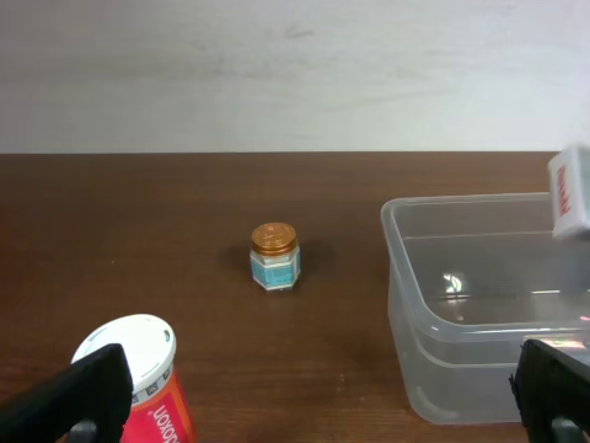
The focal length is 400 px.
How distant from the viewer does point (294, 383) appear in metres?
0.281

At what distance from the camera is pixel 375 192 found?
1.654ft

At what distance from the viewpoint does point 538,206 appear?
29.3 cm

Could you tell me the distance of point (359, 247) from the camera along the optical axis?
1.345 ft

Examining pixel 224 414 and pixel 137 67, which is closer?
pixel 224 414

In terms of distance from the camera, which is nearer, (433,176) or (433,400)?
(433,400)

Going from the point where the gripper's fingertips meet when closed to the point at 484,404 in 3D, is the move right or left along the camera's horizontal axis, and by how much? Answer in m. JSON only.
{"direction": "right", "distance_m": 0.110}

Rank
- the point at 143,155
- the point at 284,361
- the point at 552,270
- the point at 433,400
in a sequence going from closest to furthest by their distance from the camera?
1. the point at 433,400
2. the point at 284,361
3. the point at 552,270
4. the point at 143,155

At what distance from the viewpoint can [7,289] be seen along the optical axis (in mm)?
383

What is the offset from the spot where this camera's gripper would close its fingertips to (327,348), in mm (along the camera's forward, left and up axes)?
(209, -19, -64)

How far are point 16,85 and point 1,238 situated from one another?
270mm

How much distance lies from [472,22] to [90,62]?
0.523 metres

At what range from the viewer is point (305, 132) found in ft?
1.982

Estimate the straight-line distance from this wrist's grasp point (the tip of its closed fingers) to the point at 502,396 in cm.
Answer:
19.4

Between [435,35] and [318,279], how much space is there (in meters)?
0.374

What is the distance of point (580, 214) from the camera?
0.195 meters

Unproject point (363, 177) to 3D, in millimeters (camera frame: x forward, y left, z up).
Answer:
(542, -94, 59)

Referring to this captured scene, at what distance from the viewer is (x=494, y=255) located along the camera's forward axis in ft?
1.047

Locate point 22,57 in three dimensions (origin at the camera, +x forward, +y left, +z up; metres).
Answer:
(0.579, 0.375, 0.227)

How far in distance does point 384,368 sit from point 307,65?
421 mm

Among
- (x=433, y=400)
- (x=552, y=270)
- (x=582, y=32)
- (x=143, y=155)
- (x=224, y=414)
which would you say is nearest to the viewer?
(x=433, y=400)

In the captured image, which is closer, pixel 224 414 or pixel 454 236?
pixel 224 414

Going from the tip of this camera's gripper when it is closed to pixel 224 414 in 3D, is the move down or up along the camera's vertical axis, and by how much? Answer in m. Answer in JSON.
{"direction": "down", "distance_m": 0.092}

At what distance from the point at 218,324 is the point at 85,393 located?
0.842ft

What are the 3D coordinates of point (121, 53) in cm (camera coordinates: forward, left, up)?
(56.5, 23.7, 23.0)

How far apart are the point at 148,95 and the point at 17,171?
218mm

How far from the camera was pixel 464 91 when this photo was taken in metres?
0.552
